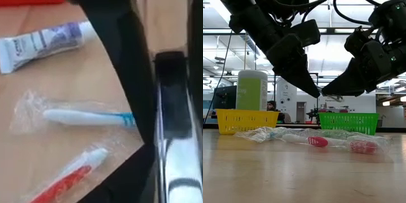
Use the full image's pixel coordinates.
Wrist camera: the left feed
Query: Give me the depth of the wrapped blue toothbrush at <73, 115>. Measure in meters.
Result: Roughly 0.241 meters from the viewpoint.
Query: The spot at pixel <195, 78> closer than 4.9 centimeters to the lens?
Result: no
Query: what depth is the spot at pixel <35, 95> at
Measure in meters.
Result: 0.277 meters.
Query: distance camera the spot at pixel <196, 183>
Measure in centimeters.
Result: Roughly 8.9 centimeters.
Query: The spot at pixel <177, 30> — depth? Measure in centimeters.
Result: 32.2 centimeters.
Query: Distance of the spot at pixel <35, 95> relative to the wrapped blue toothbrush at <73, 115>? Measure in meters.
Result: About 0.051 meters.
